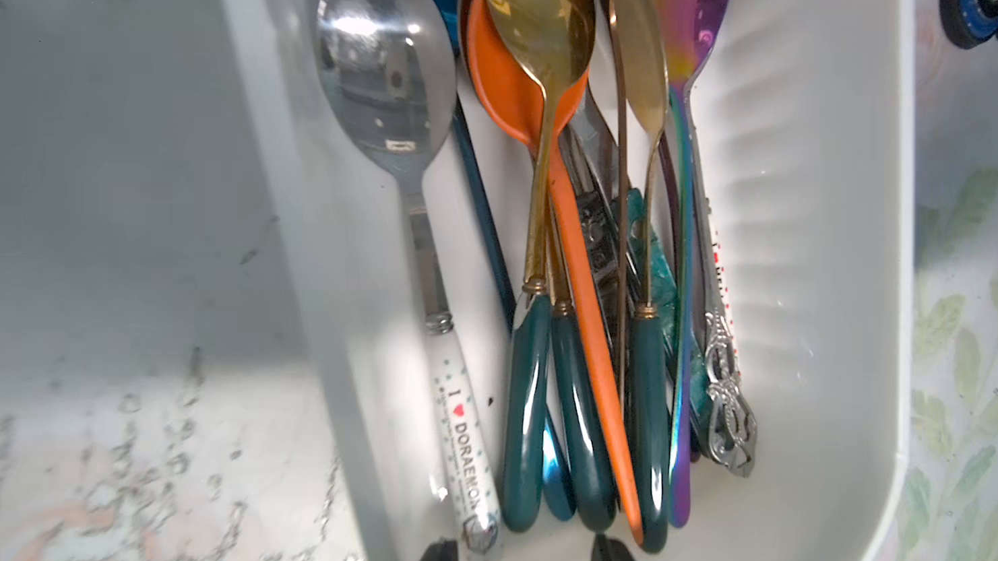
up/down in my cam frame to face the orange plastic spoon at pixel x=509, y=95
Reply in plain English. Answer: Up, in the image.
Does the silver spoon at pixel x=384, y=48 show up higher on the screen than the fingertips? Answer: Yes.
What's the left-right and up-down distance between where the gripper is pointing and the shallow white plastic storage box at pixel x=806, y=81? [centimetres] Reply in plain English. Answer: The move is 9.2 centimeters right and 7.7 centimeters up.
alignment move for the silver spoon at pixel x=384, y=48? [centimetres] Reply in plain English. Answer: It needs 3.8 centimeters left and 8.6 centimeters up.
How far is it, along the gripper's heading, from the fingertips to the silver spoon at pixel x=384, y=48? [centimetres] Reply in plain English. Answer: Around 7.1 centimeters to go.
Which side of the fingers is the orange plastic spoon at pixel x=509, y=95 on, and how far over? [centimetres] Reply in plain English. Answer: Should be 0.5 centimeters left.
